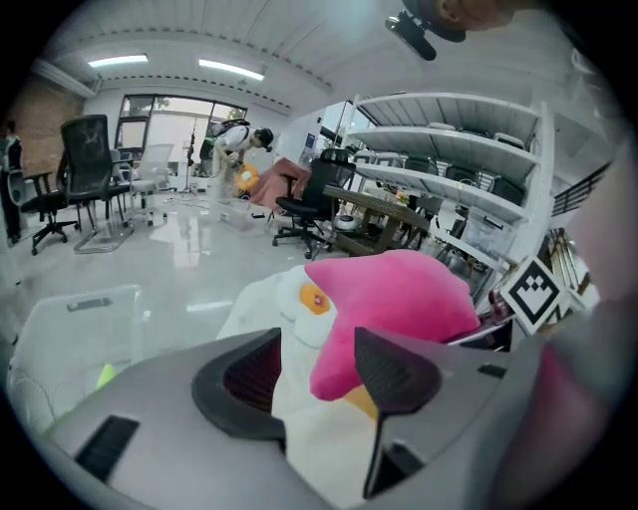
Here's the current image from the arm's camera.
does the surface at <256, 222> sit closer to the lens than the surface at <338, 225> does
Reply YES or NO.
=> YES
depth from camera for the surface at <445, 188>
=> roughly 3.5 ft
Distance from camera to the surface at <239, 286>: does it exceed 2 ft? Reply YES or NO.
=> YES
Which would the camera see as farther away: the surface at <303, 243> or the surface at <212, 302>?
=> the surface at <303, 243>
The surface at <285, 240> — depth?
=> roughly 5.5 ft
